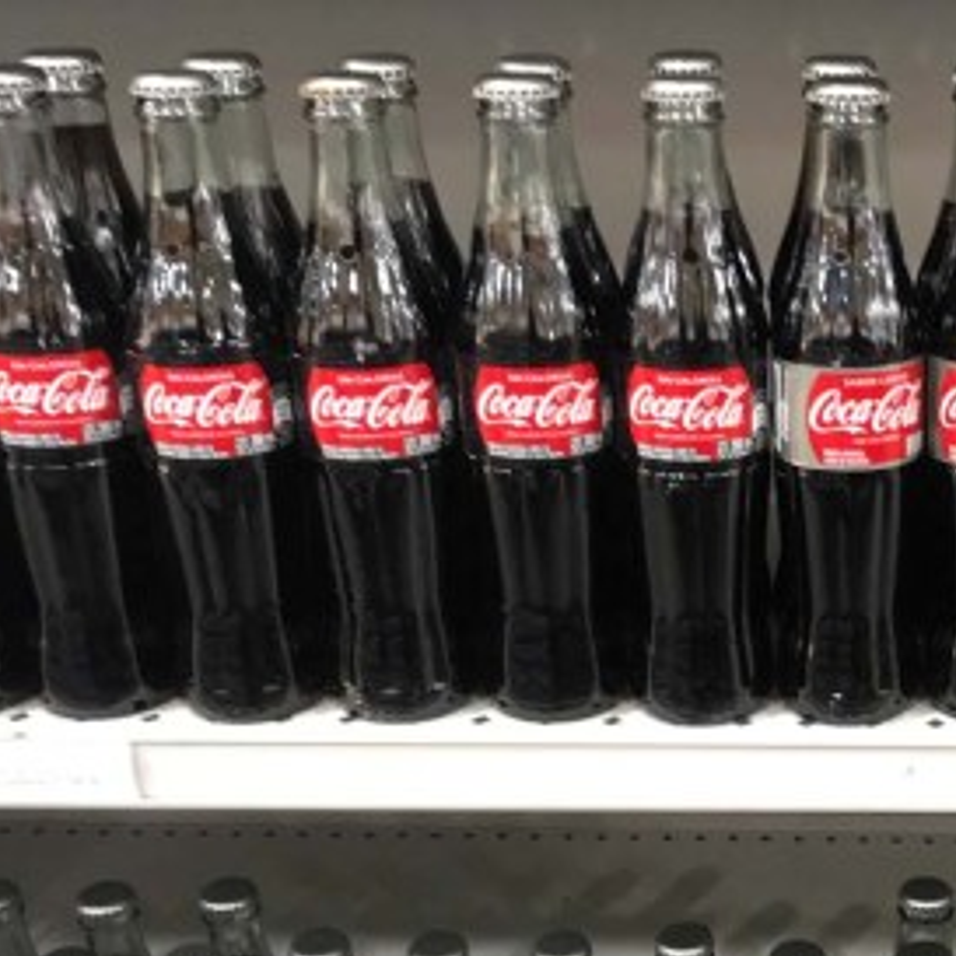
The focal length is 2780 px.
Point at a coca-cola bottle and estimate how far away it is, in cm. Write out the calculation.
Location: (218, 418)
Edge pixels: (169, 75), (267, 719)
Span in the image = sqrt((267 - 169)^2 + (719 - 75)^2) = 651 px
True span ≈ 24.5 cm
Depth = focal length * true span / span in the image = 2780 * 24.5 / 651 = 104.6 cm
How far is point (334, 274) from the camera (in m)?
1.037
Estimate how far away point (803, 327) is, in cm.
103.5
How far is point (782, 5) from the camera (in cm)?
126.2
